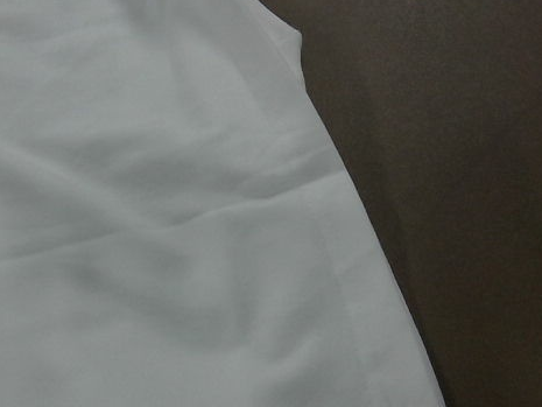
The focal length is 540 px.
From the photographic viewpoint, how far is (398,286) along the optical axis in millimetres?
220

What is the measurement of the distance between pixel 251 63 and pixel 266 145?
41 mm

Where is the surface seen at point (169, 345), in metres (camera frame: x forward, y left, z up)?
(0.224, 0.042, -0.059)

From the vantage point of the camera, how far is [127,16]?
27.3 centimetres

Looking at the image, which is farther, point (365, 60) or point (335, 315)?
point (365, 60)

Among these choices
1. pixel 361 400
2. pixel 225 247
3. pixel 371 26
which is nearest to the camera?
pixel 361 400

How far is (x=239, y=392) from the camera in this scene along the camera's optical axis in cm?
21.5

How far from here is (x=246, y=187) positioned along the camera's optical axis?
0.785ft

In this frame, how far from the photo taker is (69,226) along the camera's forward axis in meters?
0.245

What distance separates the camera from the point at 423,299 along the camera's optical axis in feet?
0.712

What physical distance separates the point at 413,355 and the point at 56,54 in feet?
0.728

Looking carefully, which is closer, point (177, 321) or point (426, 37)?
point (177, 321)

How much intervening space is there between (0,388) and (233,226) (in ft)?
0.399

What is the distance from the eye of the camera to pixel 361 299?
219mm

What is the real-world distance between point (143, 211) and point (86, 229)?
0.091 ft

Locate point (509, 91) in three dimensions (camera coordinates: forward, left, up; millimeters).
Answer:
(235, -102, 48)

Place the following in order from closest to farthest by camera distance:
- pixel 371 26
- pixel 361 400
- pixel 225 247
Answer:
pixel 361 400
pixel 225 247
pixel 371 26

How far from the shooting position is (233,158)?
0.798 feet

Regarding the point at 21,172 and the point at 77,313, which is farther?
the point at 21,172

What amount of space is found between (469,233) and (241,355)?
0.103m

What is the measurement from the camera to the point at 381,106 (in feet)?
0.794

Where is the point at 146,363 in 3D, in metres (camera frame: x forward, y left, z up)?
(0.224, 0.052, -0.066)

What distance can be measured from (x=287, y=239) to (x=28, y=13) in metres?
0.191
